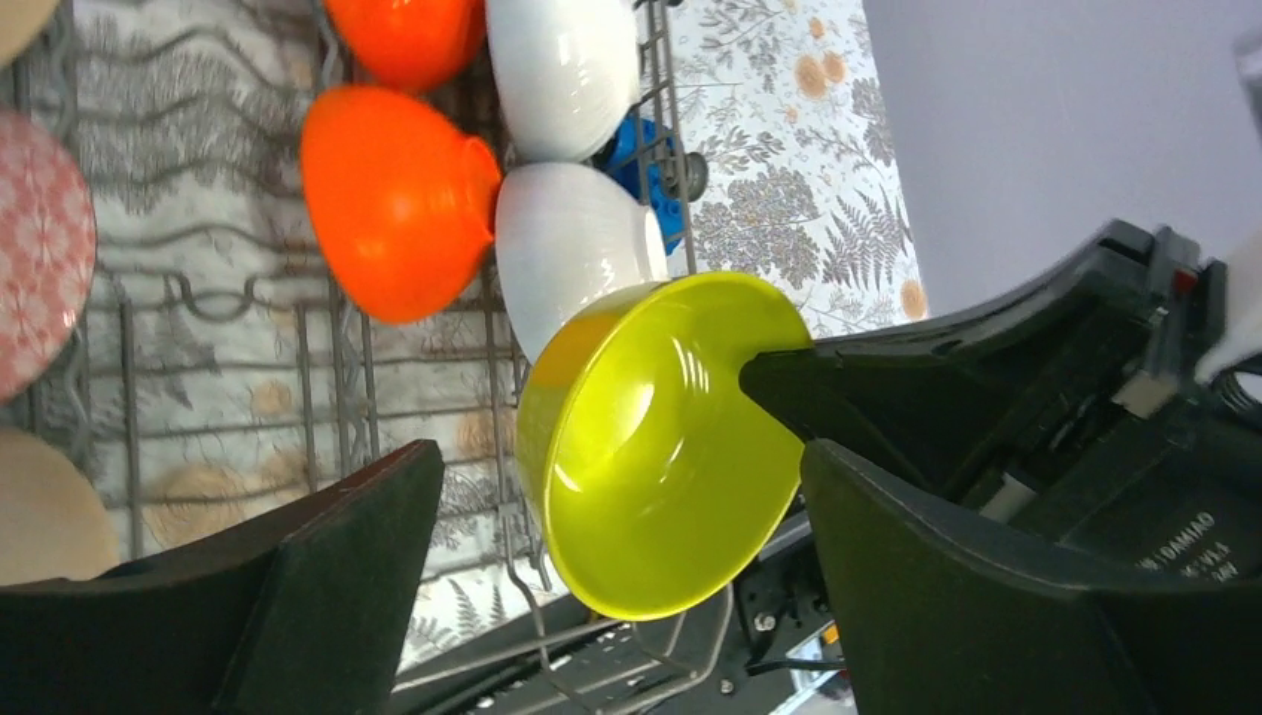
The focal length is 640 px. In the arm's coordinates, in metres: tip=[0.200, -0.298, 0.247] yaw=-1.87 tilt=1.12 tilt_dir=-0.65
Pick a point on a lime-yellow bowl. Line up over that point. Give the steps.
Lime-yellow bowl: pixel (655, 455)
Where the gripper would land: (547, 445)
Gap right in the picture ≈ 0.064 m
Gap up in the picture ≈ -0.002 m
Picture right, in the arm's axes = (cos(yaw), sin(yaw)) = (cos(-1.87), sin(-1.87)) = (-0.295, -0.956)
Picture up, in the arm's axes = (-sin(yaw), cos(yaw)) = (0.956, -0.295)
Move = gap right · picture right + gap up · picture up = 0.064 · (-0.295, -0.956) + (-0.002) · (0.956, -0.295) = (-0.021, -0.061) m
Goal = tip + move = (0.200, -0.298) + (-0.021, -0.061) = (0.179, -0.359) m
Length of the move = √((-0.021)² + (-0.061)²) = 0.065 m
Already lined up (within 0.02 m)? 0.065 ≥ 0.02, so no
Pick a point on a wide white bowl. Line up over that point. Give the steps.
Wide white bowl: pixel (581, 249)
Where the gripper would land: (547, 445)
Gap right in the picture ≈ 0.063 m
Gap up in the picture ≈ 0.093 m
Picture right, in the arm's axes = (cos(yaw), sin(yaw)) = (cos(-1.87), sin(-1.87)) = (-0.295, -0.956)
Picture up, in the arm's axes = (-sin(yaw), cos(yaw)) = (0.956, -0.295)
Move = gap right · picture right + gap up · picture up = 0.063 · (-0.295, -0.956) + 0.093 · (0.956, -0.295) = (0.070, -0.088) m
Goal = tip + move = (0.200, -0.298) + (0.070, -0.088) = (0.270, -0.386) m
Length of the move = √(0.070² + (-0.088)²) = 0.112 m
Already lined up (within 0.02 m)? 0.112 ≥ 0.02, so no
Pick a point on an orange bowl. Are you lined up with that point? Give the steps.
Orange bowl: pixel (401, 178)
Where the gripper would land: (547, 445)
Gap right in the picture ≈ -0.017 m
Gap up in the picture ≈ 0.111 m
Picture right, in the arm's axes = (cos(yaw), sin(yaw)) = (cos(-1.87), sin(-1.87)) = (-0.295, -0.956)
Picture up, in the arm's axes = (-sin(yaw), cos(yaw)) = (0.956, -0.295)
Move = gap right · picture right + gap up · picture up = -0.017 · (-0.295, -0.956) + 0.111 · (0.956, -0.295) = (0.111, -0.016) m
Goal = tip + move = (0.200, -0.298) + (0.111, -0.016) = (0.311, -0.314) m
Length of the move = √(0.111² + (-0.016)²) = 0.112 m
Lined up (within 0.02 m)? 0.112 ≥ 0.02, so no
